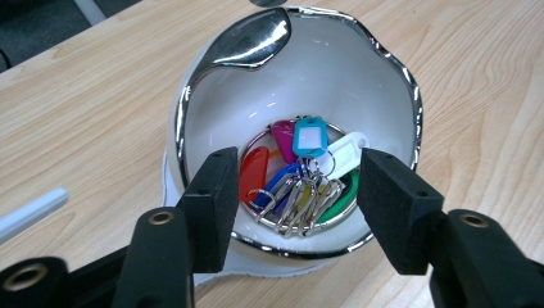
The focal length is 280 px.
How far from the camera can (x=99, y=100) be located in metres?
0.251

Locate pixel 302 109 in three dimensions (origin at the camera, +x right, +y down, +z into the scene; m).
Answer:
(0.021, -0.032, 0.199)

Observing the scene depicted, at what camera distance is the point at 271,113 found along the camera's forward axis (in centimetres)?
19.8

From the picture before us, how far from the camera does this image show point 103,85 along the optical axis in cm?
25.8

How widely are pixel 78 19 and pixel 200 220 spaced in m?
1.500

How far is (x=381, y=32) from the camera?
283 millimetres

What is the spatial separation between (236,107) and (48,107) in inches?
7.48

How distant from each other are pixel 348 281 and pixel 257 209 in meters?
0.084

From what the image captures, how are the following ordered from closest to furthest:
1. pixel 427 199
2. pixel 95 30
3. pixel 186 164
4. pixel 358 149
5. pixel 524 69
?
1. pixel 427 199
2. pixel 186 164
3. pixel 358 149
4. pixel 524 69
5. pixel 95 30

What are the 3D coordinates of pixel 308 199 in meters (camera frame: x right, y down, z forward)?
(0.021, 0.027, 0.165)

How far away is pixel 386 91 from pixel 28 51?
146.1 cm

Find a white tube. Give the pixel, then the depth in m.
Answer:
(28,212), 0.093 m

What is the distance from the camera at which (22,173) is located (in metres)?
0.222

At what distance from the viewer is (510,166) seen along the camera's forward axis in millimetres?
221

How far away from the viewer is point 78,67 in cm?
26.7

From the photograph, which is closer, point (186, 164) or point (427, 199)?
point (427, 199)

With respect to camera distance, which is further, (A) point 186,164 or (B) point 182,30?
(B) point 182,30

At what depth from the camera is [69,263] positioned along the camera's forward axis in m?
0.194

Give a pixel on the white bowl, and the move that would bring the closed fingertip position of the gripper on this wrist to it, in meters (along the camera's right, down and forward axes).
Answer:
(308, 71), offset (0.014, -0.062, 0.068)
